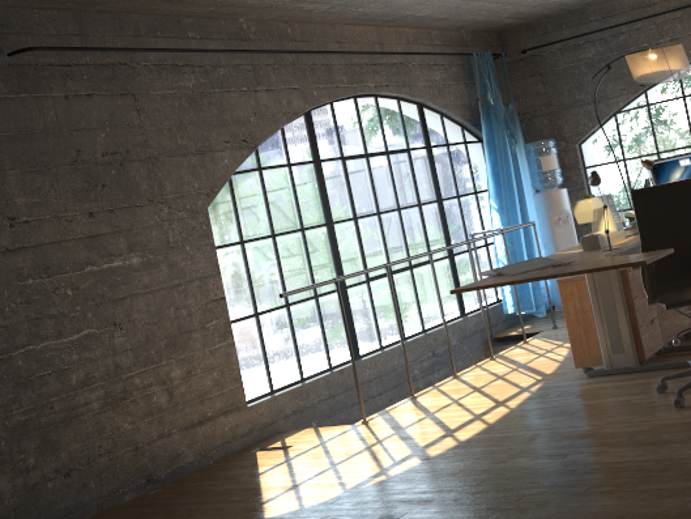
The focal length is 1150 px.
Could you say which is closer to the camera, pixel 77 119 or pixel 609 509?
pixel 609 509

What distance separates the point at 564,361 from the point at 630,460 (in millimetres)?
2698

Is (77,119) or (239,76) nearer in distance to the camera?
(77,119)

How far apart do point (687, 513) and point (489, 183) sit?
5889mm

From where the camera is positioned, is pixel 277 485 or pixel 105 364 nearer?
pixel 277 485

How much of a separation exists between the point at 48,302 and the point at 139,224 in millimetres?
766

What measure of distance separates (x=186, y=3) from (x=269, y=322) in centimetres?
3104

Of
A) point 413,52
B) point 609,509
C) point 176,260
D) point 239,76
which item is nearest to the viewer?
point 609,509

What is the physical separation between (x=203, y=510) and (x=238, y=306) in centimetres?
3220

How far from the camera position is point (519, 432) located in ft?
18.1

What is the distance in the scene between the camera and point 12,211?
18.2ft

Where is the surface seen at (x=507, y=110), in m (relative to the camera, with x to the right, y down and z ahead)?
(1.39, -1.28, 9.77)

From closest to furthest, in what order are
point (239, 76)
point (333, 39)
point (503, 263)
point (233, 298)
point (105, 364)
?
point (105, 364)
point (239, 76)
point (333, 39)
point (503, 263)
point (233, 298)

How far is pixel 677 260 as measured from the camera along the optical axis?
18.7ft

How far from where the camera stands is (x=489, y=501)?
175 inches

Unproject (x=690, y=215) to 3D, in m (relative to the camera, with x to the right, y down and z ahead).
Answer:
(1.71, -0.22, 5.66)

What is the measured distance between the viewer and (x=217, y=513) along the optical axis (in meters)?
5.22

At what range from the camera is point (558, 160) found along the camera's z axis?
9909 millimetres

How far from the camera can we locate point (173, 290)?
6367 mm

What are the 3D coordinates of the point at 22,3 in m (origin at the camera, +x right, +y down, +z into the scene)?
(-1.59, -1.26, 5.66)

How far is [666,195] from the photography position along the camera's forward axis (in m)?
5.66

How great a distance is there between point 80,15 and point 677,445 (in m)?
3.70

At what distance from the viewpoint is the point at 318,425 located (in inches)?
285
